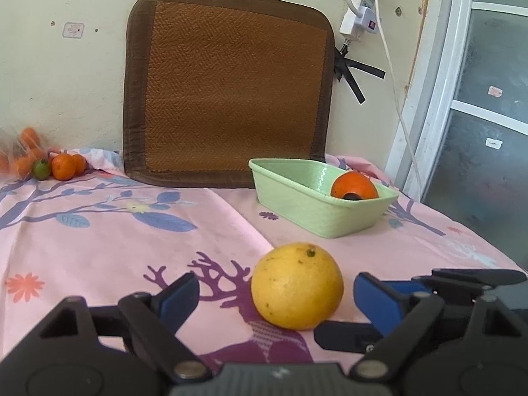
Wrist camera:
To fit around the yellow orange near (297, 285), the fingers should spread 2.5 in.
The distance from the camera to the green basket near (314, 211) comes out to 13.6 in.
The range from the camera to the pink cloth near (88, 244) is 9.0 in.
